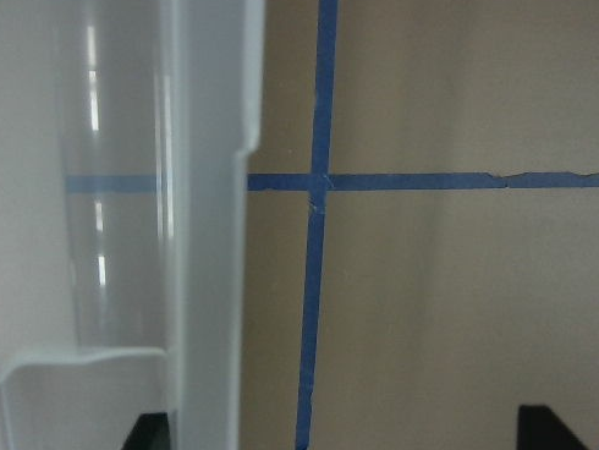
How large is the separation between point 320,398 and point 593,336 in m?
0.197

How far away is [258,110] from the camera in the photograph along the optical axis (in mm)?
303

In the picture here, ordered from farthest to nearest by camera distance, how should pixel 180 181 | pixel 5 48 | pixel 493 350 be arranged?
pixel 493 350 > pixel 180 181 > pixel 5 48

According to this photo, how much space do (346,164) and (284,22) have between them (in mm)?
84

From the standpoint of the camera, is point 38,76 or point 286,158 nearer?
point 38,76

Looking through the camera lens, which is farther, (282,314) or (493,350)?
(493,350)

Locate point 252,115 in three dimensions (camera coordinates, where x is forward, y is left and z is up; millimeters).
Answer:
(303, 25, 59)

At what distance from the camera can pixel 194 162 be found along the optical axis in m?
0.308

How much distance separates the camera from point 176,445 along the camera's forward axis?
0.367 metres

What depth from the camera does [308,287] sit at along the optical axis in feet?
1.144

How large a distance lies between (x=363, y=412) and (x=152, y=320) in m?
0.159

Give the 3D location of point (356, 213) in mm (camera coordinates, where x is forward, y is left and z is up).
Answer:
(335, -33, 7)

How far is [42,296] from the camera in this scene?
0.323m

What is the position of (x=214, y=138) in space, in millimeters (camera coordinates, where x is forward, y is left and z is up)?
(305, 46, 46)

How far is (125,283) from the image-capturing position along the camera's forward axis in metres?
0.328

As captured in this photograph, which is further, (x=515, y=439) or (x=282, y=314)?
(x=515, y=439)

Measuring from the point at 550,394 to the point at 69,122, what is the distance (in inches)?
14.54

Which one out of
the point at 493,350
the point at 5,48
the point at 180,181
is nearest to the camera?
the point at 5,48

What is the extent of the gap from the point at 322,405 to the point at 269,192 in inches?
6.16

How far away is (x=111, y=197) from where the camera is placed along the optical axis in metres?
0.308

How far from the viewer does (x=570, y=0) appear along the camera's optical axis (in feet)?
1.007

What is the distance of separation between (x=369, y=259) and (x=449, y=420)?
0.482ft

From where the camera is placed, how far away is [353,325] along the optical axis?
36.5cm
